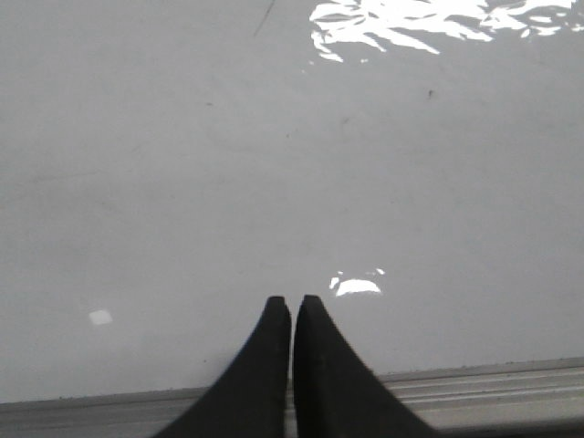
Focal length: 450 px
Input: Distance of the surface at (516, 46) from camera < 20 centimeters?
[A] No [B] Yes
Output: B
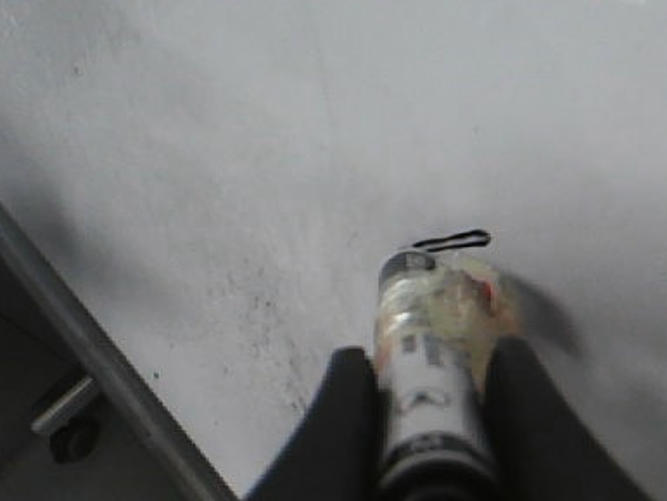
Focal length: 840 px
Input: Distance of the surface at (291, 448) from camera < 6.5 centimeters?
[A] No [B] Yes
Output: A
